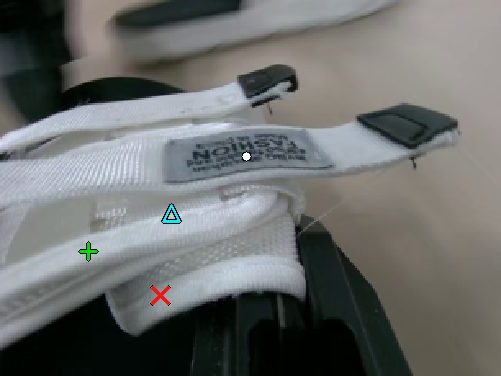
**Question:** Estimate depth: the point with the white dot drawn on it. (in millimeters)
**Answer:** Roughly 70 mm.

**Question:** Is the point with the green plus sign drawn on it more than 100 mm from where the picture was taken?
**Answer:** no

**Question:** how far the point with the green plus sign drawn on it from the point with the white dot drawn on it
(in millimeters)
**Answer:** Close to 36 mm.

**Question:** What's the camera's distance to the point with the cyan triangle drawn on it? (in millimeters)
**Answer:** Estimated at 62 mm.

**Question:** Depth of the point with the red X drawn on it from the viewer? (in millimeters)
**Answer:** About 60 mm.

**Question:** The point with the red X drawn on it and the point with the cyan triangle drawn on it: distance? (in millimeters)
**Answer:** Just about 16 mm.

